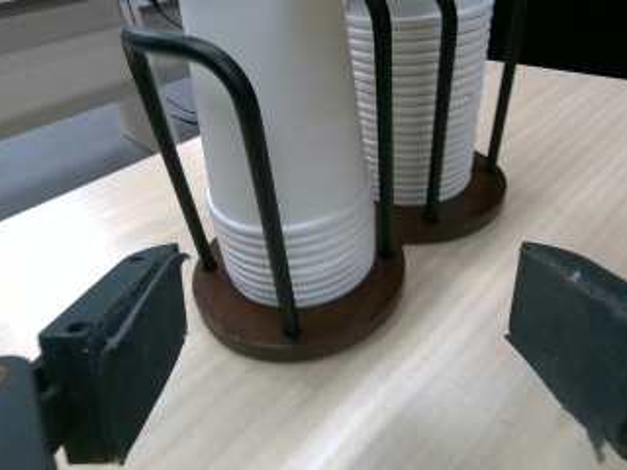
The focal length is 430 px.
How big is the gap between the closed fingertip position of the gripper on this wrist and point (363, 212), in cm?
7.0

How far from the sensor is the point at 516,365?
0.171 metres

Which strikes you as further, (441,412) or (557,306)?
(441,412)

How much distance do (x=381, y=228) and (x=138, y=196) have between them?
196 mm

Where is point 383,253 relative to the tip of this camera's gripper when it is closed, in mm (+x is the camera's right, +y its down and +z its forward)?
(24, 2, 96)

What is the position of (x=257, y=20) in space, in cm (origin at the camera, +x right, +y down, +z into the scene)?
(-1.7, -6.4, 12.7)

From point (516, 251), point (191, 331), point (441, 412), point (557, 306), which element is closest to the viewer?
point (557, 306)

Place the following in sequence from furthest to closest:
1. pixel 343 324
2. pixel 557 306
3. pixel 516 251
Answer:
pixel 516 251, pixel 343 324, pixel 557 306

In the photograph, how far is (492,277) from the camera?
21.1 cm

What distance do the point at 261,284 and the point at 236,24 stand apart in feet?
0.339

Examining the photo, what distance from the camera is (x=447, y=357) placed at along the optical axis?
0.582 feet

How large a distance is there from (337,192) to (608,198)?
0.187 meters

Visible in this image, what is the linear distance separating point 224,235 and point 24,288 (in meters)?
0.141

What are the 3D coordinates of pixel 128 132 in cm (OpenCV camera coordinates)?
(-85.4, -47.5, 195.9)

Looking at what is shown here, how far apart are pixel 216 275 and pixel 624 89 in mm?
390

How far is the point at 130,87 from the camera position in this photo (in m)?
1.508

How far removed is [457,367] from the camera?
0.567 ft

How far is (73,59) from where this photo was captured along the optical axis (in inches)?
52.56

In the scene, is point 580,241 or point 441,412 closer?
point 441,412

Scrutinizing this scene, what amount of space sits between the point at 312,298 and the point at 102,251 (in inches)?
5.94

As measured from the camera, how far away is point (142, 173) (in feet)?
1.120

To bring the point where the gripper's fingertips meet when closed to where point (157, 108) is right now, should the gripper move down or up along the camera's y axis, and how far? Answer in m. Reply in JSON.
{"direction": "up", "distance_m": 0.056}

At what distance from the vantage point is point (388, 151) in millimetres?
177

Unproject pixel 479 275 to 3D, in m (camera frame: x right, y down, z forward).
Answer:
(0.083, 0.020, 0.212)

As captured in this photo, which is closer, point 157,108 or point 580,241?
point 157,108

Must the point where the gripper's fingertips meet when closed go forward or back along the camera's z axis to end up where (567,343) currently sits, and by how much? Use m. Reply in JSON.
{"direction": "back", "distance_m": 0.037}

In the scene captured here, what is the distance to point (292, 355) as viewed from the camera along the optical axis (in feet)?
0.584
